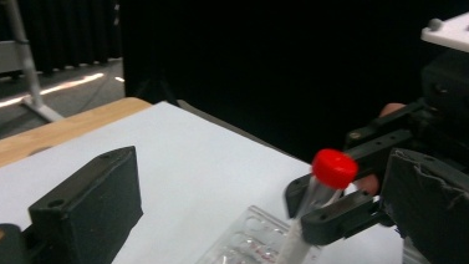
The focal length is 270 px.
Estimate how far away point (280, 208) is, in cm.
38.0
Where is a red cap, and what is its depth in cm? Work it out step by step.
Location: (335, 167)
Edges: (314, 158), (353, 178)
Size in pixels = √((353 - 314)² + (178 - 158)²) = 44 px
Actual size ≈ 2.1 cm
Distance from the camera = focal length × actual size / size in pixels = 270 × 2.1 / 44 = 12.9 cm
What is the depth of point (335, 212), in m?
0.139
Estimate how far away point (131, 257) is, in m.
0.285
